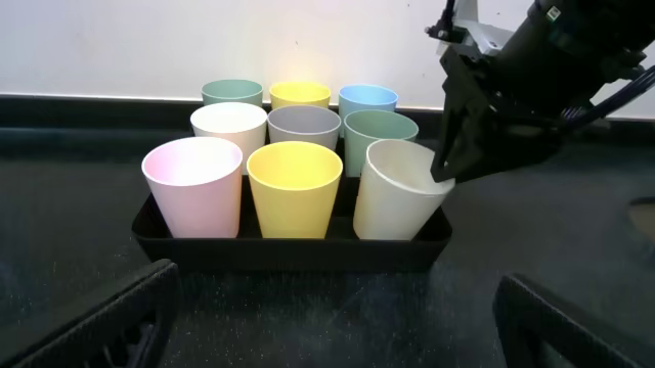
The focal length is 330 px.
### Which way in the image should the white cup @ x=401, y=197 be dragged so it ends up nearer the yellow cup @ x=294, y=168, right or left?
left

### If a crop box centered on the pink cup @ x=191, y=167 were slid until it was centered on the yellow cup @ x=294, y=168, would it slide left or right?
right

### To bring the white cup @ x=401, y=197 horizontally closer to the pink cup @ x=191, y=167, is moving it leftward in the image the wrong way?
no

